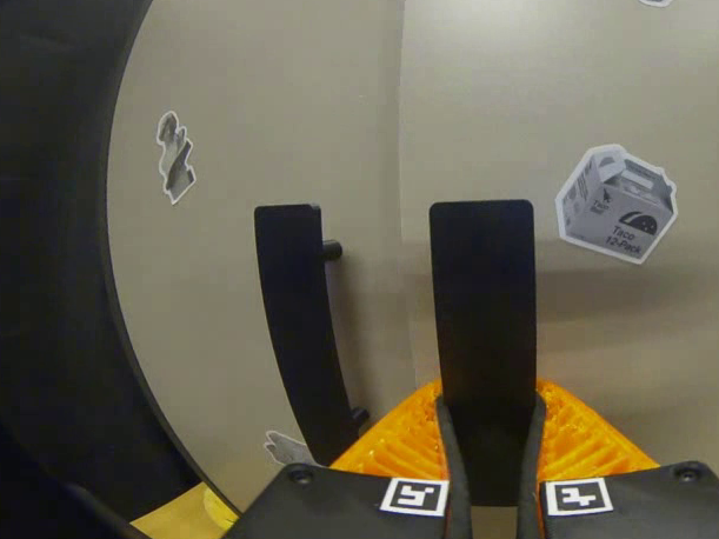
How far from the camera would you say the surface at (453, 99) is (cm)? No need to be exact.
12 cm

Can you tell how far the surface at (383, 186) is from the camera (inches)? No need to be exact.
6 in

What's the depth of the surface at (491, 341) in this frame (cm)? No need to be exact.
10 cm

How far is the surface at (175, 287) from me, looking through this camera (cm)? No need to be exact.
22 cm

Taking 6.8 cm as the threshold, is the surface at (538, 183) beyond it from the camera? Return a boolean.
true

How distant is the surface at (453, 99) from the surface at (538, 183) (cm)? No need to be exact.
5 cm

